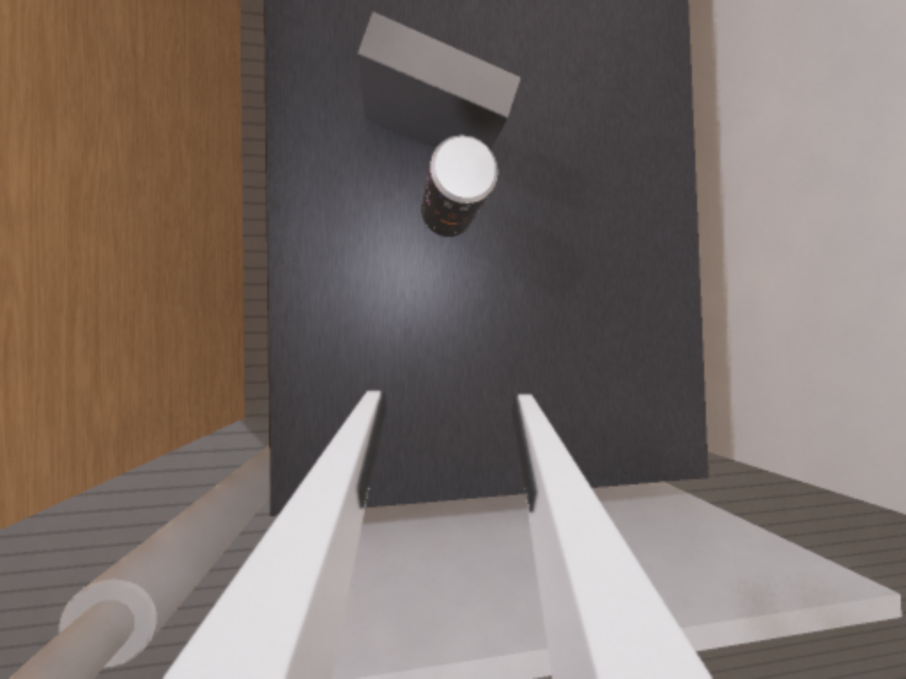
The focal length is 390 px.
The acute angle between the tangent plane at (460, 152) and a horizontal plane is 0°.
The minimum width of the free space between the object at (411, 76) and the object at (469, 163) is 4 cm.
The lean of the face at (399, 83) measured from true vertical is 0°.
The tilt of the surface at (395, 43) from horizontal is 0°.
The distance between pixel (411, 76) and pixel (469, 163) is 11 cm.
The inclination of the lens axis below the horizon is 81°.
